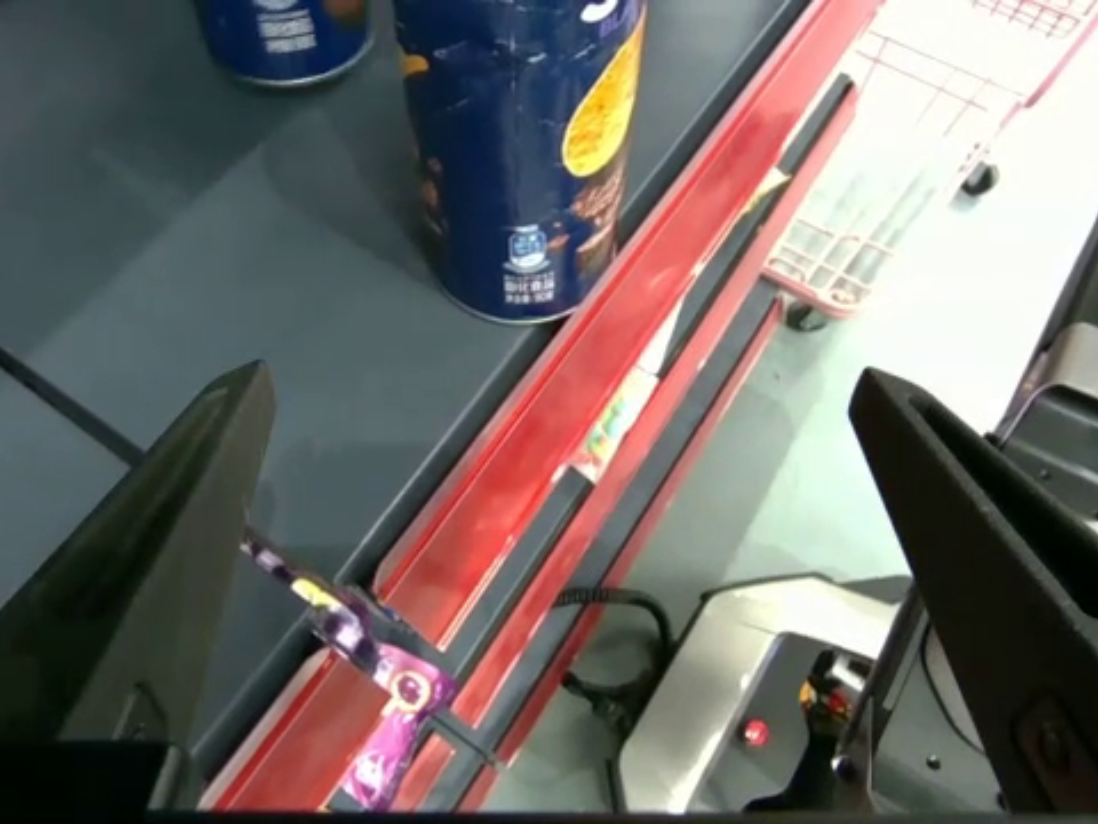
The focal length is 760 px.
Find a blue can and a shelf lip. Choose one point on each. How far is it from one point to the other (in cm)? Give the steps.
Blue can: at (520, 69), depth ≈ 17.5 cm
Shelf lip: at (483, 504), depth ≈ 24.4 cm
Offset across the image ≈ 10.9 cm
Depth offset = 24.4 − 17.5 = 6.9 cm
Distance = √(offset across the image² + depth offset²) = √(10.9² + 6.9²) = 12.9 cm
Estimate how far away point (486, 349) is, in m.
0.257
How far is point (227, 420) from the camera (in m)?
0.108
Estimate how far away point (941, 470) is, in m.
0.103
